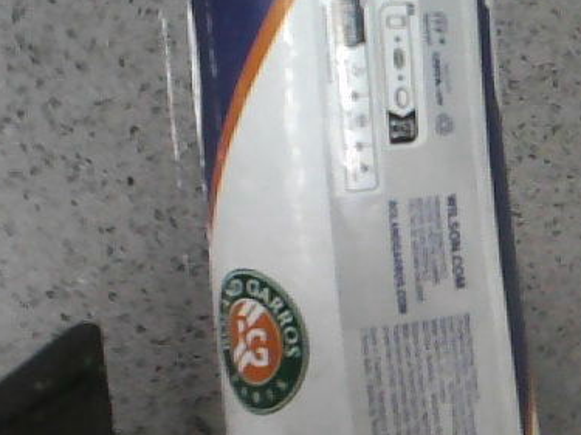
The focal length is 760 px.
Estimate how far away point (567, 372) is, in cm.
24.3
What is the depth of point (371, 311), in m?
0.148
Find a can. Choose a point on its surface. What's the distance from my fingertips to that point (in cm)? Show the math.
Where the fingertips would meet: pixel (371, 370), depth: about 11.7 cm
Can: pixel (381, 428), depth: about 14.9 cm
Forward = object depth - fingertip depth = 14.9 - 11.7 = 3.2 cm
Right of the fingertips: about 0.3 cm
Down from the fingertips: about 2.0 cm
Distance = sqrt(forward^2 + right^2 + down^2) = sqrt(3.2^2 + 0.3^2 + 2.0^2) = 3.8 cm
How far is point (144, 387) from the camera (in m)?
0.203
